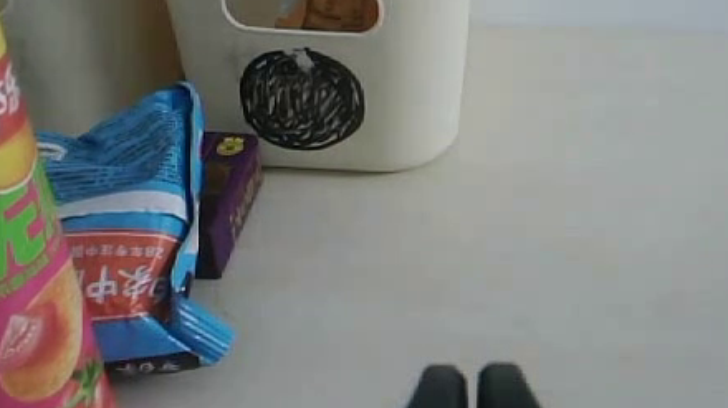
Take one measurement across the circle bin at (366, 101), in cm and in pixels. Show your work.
True size ≈ 15.3 cm
Opposite edges: (171, 6), (469, 6)
Apparent size = 469 - 171 = 298 px
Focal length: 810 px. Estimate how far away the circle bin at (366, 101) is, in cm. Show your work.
Distance = focal length * true size / apparent size = 810 * 15.3 / 298 = 41.6 cm
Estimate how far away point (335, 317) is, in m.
0.377
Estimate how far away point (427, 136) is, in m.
0.470
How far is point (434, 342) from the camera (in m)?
0.367
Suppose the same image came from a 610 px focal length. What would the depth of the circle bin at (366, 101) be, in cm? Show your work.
Distance = focal length * true size / apparent size = 610 * 15.3 / 298 = 31.3 cm
